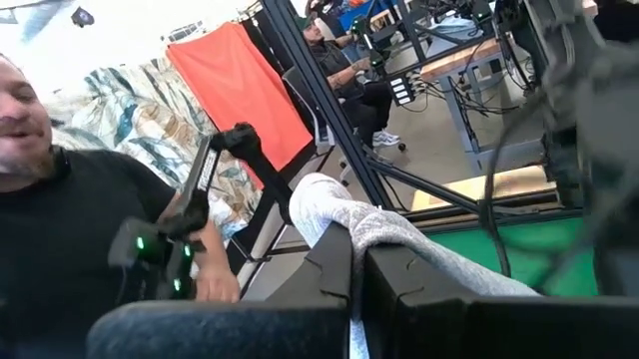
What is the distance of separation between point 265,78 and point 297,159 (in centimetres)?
95.0

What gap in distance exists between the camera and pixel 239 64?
3259 mm

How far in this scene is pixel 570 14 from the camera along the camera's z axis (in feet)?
1.047

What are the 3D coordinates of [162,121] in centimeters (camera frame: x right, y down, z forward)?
(-130.9, -49.8, 269.9)

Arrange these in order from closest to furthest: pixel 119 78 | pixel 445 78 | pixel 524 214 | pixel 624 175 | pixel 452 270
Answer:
pixel 452 270, pixel 624 175, pixel 524 214, pixel 445 78, pixel 119 78

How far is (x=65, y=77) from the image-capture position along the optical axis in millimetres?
2337

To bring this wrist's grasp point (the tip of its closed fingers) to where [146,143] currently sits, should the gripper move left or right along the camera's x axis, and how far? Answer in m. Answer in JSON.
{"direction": "left", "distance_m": 1.390}

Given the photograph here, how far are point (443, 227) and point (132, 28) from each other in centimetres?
308.1

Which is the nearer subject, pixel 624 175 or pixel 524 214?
pixel 624 175

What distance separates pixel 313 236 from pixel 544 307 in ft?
0.264

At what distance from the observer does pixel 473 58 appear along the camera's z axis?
1753 mm

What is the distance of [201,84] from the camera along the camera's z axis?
301.4 centimetres

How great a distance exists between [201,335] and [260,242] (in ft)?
9.747

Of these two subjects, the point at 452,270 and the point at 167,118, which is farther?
the point at 167,118

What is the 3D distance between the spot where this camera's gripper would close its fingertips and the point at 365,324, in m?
0.031

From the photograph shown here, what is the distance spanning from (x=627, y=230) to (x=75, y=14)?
3.346 m

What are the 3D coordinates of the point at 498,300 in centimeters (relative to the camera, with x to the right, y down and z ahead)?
(1.9, 1.3, 3.4)

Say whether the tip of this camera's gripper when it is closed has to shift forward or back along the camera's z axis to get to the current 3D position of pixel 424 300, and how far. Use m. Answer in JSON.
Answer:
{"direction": "back", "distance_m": 0.055}

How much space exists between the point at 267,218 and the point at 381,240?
318.3cm

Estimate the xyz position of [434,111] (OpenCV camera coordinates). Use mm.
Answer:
(1247, -736, 3417)

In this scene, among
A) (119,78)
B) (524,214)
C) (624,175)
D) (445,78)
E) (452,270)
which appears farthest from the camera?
(119,78)

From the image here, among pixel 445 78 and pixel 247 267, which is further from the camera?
pixel 247 267

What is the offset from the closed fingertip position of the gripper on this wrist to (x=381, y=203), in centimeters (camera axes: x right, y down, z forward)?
(13.8, 3.6, 63.4)

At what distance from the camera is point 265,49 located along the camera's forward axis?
3.488 m

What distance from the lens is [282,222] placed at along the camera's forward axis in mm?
3066

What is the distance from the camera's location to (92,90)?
2399mm

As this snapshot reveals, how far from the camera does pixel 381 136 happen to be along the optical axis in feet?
10.148
